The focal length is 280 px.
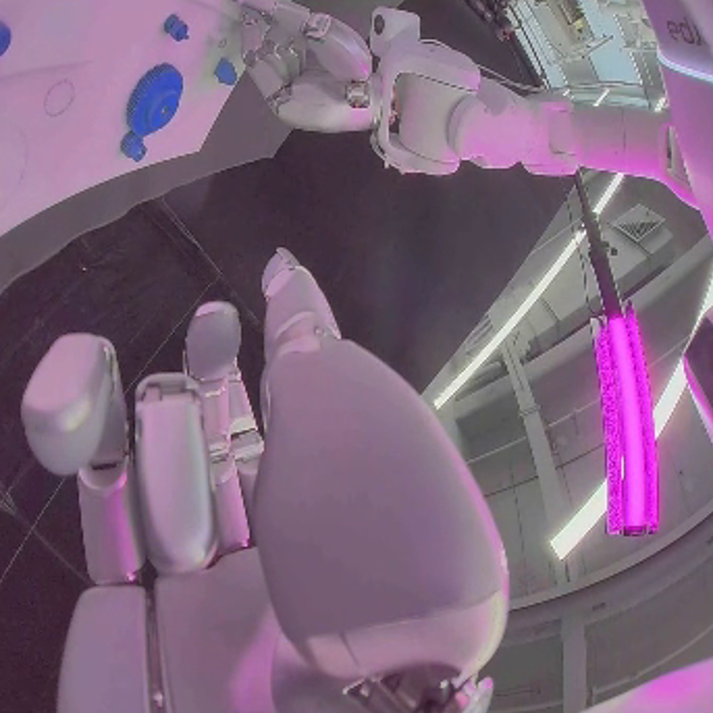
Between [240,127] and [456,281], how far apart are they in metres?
1.133

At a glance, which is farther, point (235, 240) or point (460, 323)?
point (460, 323)

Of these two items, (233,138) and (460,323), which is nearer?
(233,138)

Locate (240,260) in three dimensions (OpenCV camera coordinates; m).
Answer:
(-0.378, -0.261, 0.857)

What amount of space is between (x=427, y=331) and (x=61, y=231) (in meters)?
1.362

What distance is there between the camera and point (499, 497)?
99.88 inches

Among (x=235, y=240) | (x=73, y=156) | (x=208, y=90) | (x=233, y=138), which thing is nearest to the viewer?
(x=73, y=156)

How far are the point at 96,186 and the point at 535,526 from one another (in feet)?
10.254

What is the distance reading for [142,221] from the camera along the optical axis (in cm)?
60.5

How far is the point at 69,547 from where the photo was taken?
34.7 cm

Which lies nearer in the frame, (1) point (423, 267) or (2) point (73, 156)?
(2) point (73, 156)

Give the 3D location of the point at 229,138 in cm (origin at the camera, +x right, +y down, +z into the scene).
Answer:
(-20.9, -31.7, 40.8)

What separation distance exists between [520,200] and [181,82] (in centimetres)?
153.7

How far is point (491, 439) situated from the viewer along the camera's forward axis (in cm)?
274.1

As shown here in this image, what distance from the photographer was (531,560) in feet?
6.793

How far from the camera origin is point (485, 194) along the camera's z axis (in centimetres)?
119.6

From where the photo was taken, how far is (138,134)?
177mm

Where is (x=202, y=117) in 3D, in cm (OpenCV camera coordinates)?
(-18.8, -25.9, 28.2)

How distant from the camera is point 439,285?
4.267 ft

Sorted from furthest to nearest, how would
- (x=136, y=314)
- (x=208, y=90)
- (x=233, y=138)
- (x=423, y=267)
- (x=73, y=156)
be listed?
1. (x=423, y=267)
2. (x=136, y=314)
3. (x=233, y=138)
4. (x=208, y=90)
5. (x=73, y=156)

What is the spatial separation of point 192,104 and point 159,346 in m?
0.582

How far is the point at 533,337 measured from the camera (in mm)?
2904

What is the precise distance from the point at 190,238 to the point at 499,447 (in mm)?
2941
